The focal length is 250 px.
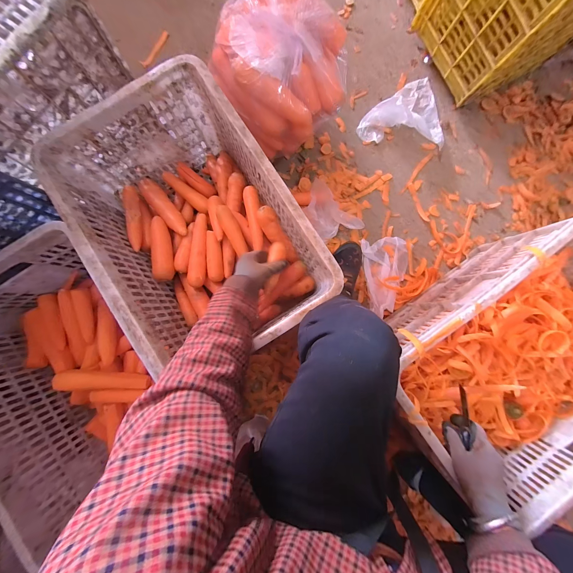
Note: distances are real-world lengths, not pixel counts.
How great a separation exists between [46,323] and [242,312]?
48.8cm

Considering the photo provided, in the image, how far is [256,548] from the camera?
208mm

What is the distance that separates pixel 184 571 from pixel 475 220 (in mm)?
900

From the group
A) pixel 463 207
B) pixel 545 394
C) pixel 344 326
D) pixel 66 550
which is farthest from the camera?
pixel 463 207

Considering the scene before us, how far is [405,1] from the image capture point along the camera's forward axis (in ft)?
2.38

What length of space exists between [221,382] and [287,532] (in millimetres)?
172

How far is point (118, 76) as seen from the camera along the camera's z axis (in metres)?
0.52

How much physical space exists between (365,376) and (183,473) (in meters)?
0.18

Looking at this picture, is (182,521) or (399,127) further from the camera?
(399,127)

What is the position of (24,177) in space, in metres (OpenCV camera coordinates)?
(-0.503, -0.209, 0.474)

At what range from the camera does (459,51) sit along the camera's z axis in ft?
2.07

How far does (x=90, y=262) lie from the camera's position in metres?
0.43

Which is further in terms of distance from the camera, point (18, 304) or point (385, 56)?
point (385, 56)

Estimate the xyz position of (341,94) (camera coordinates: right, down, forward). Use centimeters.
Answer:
(10.7, -37.5, 48.1)

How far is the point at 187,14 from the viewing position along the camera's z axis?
29.79 inches

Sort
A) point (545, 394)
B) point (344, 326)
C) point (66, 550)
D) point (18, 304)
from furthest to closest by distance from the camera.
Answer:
point (18, 304), point (545, 394), point (344, 326), point (66, 550)

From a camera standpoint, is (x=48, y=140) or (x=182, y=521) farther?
(x=48, y=140)

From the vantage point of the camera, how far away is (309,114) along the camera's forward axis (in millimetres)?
489

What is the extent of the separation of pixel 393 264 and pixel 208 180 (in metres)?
0.57

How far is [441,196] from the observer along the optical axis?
707mm

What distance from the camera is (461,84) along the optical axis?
664 mm

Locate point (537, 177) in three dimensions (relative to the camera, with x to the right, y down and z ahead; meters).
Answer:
(0.714, -0.311, 0.704)

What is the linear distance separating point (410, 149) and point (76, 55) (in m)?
0.79
